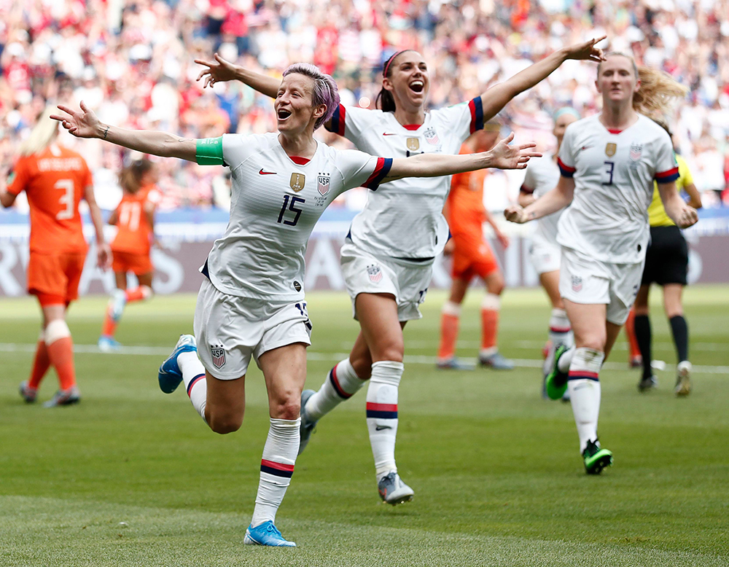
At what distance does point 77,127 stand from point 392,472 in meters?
2.56

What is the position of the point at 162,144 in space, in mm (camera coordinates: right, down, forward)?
(-875, -600, 10016)

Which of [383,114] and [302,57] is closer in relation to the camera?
[383,114]

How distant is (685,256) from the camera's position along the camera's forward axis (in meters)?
20.7

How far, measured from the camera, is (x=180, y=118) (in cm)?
5572

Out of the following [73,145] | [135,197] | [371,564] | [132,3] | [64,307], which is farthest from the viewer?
[132,3]

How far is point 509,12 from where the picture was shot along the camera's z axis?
222ft

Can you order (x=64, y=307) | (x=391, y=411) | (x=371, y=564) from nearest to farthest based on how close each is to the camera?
(x=371, y=564), (x=391, y=411), (x=64, y=307)

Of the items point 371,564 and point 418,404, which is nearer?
point 371,564

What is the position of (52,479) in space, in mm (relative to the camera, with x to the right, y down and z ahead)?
(-1746, 1098, 12953)

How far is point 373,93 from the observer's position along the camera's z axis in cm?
6137

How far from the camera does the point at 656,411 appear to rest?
18.2 meters

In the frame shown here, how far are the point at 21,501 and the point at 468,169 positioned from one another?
3.03 metres

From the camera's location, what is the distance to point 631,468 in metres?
13.4

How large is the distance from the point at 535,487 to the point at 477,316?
2873 cm

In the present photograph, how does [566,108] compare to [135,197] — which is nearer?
[566,108]

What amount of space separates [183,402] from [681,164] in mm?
4859

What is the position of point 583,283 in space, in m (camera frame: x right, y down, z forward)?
(1.35, 0.00, 14.29)

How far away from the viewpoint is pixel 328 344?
30.1 m

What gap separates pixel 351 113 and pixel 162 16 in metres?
48.2

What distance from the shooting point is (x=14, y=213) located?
4678 centimetres

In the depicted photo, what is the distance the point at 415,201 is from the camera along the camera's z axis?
13.0 m

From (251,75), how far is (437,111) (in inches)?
44.2
